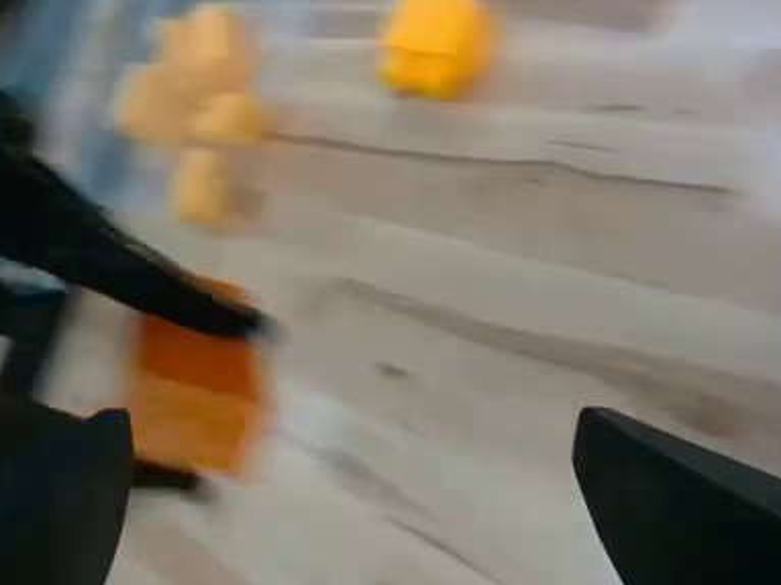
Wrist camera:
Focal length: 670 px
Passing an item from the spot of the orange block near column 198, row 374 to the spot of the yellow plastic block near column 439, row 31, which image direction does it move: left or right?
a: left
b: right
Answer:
b
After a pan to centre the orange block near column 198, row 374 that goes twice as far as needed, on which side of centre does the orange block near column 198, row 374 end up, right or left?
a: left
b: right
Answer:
b
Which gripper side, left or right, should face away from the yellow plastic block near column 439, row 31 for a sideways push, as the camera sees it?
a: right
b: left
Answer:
b
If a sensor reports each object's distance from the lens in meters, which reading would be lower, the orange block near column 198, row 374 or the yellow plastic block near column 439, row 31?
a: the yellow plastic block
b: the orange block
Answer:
b
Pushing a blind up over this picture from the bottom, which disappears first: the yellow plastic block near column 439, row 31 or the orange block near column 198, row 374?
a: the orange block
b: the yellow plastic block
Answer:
a
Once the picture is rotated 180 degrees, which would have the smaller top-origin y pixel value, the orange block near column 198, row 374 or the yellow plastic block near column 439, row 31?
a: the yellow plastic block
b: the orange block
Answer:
b
